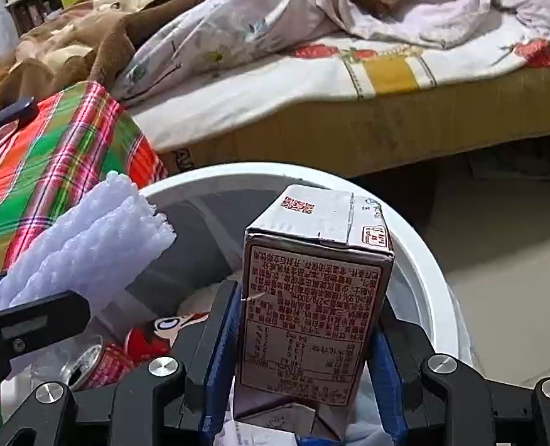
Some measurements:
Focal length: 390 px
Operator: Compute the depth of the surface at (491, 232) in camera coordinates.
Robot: 77.7 cm
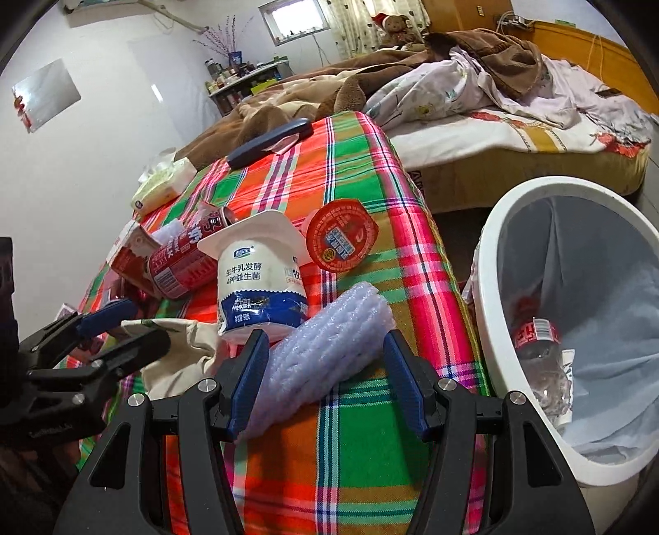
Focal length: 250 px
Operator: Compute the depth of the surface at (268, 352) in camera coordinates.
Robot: 11.4 cm
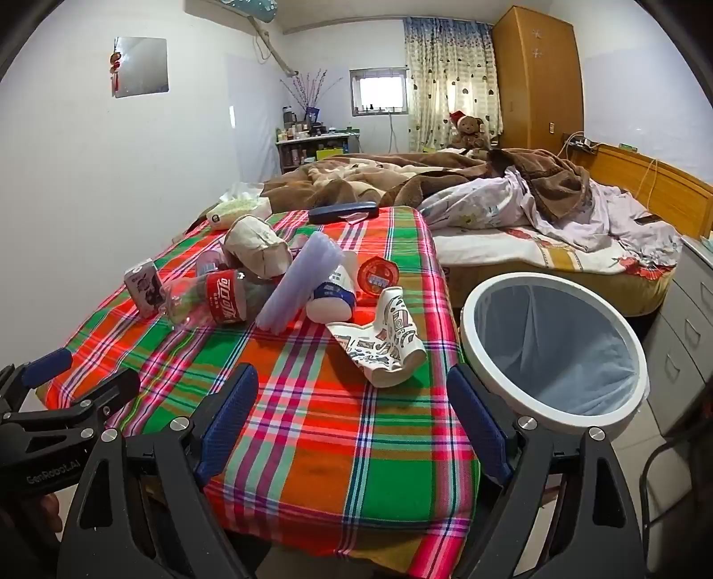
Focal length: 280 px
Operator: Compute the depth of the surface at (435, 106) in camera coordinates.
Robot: 209.0 cm
